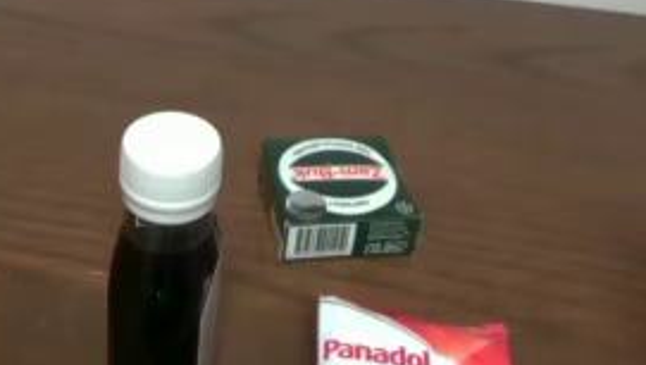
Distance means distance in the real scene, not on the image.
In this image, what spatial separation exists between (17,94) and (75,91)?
31 millimetres

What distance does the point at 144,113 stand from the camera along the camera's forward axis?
427mm

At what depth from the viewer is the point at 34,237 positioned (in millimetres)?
341

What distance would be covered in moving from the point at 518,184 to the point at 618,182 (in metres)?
0.060

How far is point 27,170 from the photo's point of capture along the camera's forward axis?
37.5 centimetres

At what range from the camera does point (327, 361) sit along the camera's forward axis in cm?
27.0

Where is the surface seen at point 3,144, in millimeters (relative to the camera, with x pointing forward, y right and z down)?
(389, -164, -20)

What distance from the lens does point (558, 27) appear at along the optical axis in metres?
0.583

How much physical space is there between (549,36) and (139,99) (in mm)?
308

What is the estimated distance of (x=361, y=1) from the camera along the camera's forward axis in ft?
1.899

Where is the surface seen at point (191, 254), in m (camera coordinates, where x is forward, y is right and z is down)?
(0.234, -0.040, 0.021)

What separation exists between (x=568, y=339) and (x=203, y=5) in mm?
333

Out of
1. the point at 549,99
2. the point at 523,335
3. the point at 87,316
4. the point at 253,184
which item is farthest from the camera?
the point at 549,99

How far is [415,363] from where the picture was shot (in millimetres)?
275

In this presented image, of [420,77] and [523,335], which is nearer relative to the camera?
[523,335]

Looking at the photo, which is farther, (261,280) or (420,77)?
(420,77)

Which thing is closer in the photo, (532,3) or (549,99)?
(549,99)

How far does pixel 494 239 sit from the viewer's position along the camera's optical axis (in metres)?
0.384

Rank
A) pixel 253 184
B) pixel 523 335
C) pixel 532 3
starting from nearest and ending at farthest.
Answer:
pixel 523 335
pixel 253 184
pixel 532 3

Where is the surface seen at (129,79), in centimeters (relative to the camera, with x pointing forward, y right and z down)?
(45.2, -11.5, -6.1)

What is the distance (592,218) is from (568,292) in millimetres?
61

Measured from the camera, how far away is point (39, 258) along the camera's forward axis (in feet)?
1.087

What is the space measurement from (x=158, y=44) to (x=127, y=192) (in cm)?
28.5
